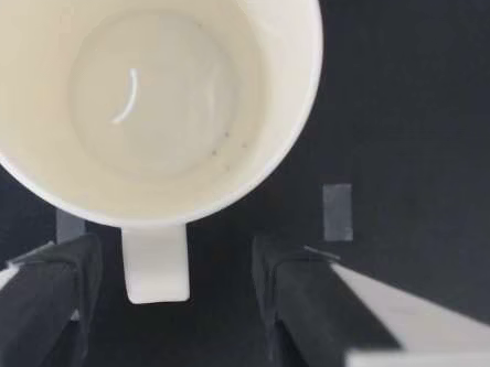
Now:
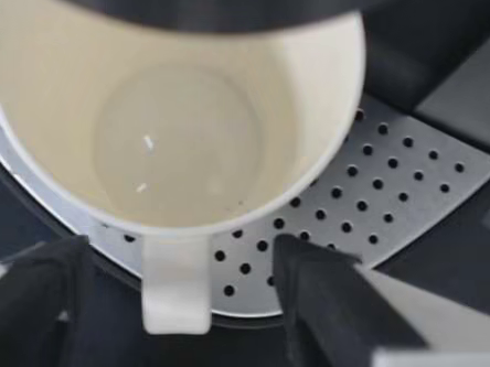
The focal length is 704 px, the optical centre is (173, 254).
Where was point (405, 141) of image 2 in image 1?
out of view
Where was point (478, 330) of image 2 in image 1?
on the gripper
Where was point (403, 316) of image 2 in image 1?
on the gripper
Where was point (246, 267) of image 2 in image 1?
out of view
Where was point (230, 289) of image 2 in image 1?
out of view
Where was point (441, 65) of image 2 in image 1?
out of view
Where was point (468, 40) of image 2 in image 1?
out of view
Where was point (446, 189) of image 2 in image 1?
out of view
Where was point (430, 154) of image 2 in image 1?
out of view
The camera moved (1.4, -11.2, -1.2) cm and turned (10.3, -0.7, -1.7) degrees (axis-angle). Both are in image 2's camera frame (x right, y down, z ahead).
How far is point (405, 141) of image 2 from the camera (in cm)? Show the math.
In image 1: out of view, so can't triangulate
Estimated depth ≈ 23.1 cm
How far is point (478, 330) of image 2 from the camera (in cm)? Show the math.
In image 1: it moves with the camera, so can't triangulate
Estimated depth ≈ 7.4 cm
